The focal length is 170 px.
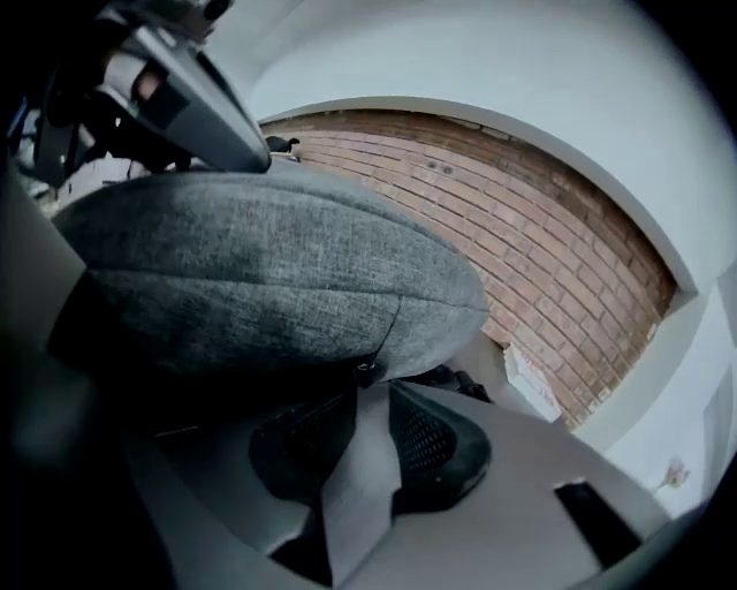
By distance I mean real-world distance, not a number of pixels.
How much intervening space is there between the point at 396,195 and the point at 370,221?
0.732 meters

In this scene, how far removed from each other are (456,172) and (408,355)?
72.8 cm

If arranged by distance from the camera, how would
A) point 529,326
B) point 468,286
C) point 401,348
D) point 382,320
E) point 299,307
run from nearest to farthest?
point 299,307, point 382,320, point 401,348, point 468,286, point 529,326

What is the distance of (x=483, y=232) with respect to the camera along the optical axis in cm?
51.8

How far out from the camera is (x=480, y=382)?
263mm

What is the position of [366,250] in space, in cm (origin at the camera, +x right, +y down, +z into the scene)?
(-0.1, -1.9, 6.8)

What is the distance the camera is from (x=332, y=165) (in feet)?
2.794

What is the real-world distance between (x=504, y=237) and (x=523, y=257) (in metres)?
0.089

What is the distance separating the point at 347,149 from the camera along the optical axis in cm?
78.7

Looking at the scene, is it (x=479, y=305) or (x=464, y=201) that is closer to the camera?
(x=479, y=305)

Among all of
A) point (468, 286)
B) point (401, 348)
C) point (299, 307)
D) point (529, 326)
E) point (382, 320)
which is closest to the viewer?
point (299, 307)

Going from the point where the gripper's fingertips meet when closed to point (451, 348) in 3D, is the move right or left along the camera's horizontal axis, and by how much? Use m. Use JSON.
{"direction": "right", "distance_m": 0.080}

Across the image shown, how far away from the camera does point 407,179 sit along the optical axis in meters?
0.640

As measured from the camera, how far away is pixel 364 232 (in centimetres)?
6.8

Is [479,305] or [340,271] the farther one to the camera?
[479,305]

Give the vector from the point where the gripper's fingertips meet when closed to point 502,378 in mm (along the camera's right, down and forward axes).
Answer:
(302, 128, 207)

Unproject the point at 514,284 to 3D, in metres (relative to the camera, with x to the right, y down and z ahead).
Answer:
(0.474, -0.044, 0.479)

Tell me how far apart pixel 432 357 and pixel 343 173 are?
1005 millimetres

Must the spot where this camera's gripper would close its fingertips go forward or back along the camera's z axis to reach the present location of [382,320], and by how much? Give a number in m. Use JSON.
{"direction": "back", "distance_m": 0.030}

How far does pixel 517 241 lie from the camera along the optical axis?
459 mm

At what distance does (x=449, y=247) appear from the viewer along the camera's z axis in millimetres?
124

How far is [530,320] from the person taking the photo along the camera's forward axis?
0.455 metres

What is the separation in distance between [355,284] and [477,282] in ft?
0.458

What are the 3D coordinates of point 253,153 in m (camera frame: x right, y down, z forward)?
(-0.064, -0.078, 0.068)

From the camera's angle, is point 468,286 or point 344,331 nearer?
point 344,331

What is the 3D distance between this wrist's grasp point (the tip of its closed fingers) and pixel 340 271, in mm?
78

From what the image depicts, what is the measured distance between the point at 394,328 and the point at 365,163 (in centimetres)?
94.2
